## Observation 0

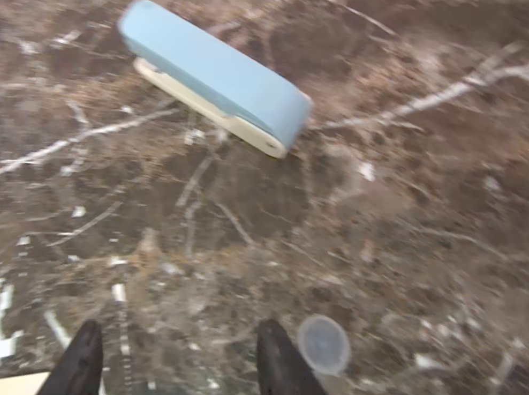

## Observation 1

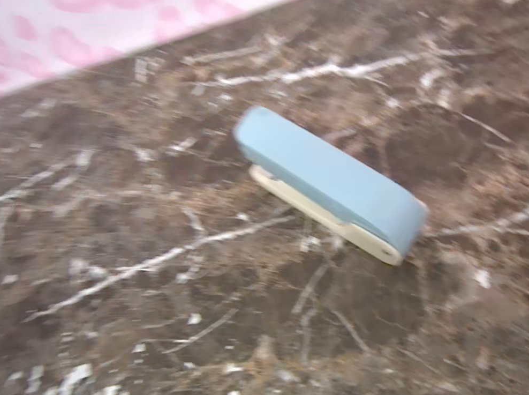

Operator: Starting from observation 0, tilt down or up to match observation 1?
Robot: up
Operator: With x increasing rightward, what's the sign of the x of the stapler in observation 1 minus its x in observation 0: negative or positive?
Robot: positive
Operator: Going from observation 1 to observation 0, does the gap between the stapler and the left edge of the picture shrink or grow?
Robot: shrink
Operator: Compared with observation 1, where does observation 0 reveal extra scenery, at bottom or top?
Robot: bottom
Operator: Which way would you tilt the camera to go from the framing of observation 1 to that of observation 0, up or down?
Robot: down
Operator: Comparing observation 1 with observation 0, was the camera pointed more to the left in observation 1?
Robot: yes
